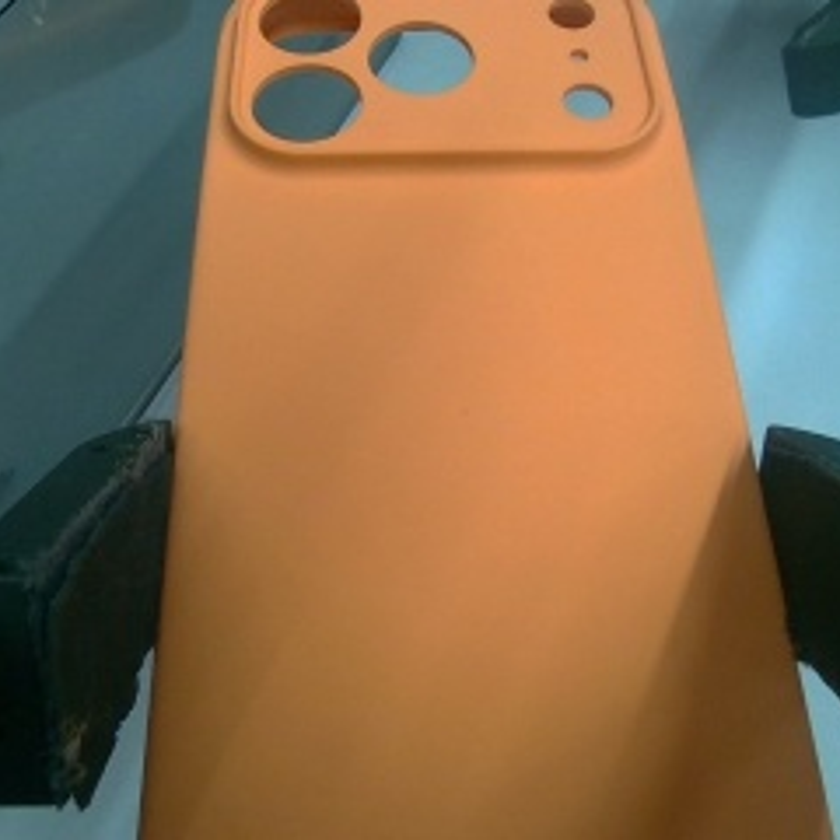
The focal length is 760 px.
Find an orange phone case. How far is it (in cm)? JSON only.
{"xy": [474, 652], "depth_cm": 7.8}
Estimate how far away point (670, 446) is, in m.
0.09
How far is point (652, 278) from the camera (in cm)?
9.6
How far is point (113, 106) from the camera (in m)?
0.22
